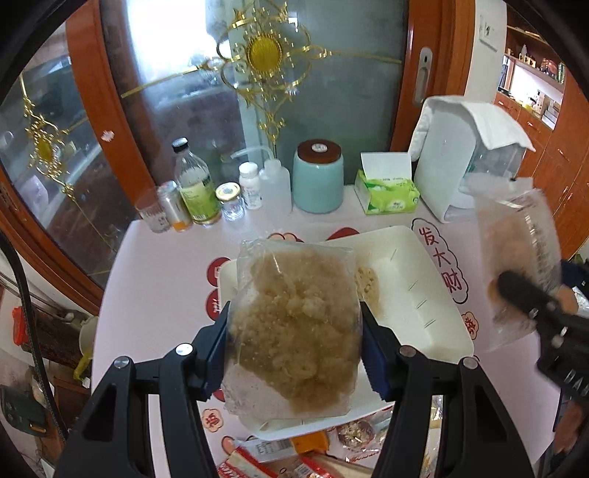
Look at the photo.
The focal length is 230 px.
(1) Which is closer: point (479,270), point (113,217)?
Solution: The nearer one is point (479,270).
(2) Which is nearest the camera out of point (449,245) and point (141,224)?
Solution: Point (449,245), by the look of it.
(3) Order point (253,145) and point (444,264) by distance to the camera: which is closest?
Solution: Point (444,264) is nearer.
